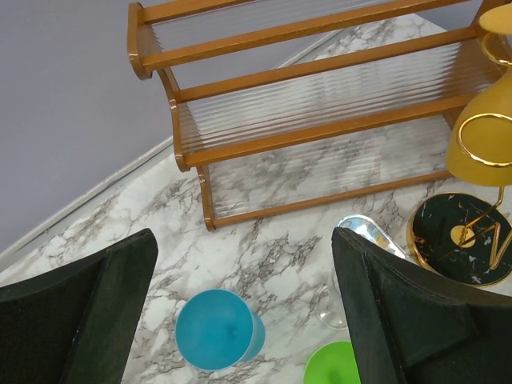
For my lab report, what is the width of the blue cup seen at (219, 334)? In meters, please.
0.089
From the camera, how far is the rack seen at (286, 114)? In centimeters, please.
62.0
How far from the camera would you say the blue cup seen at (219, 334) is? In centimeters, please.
38.2
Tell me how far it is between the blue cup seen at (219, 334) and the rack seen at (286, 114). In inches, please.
16.5
